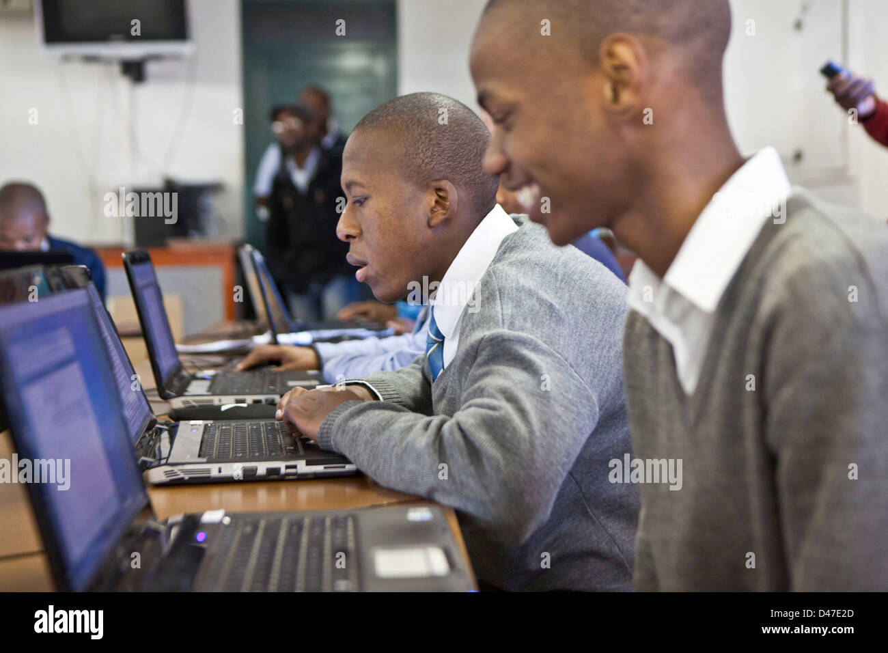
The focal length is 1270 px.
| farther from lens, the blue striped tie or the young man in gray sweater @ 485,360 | blue striped tie |
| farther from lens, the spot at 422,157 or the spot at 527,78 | spot at 422,157 |
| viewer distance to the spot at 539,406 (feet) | 5 |
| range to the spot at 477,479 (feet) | 5 |
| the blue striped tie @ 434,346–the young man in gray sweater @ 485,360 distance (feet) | 1 |
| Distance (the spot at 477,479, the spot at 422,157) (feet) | 2 |
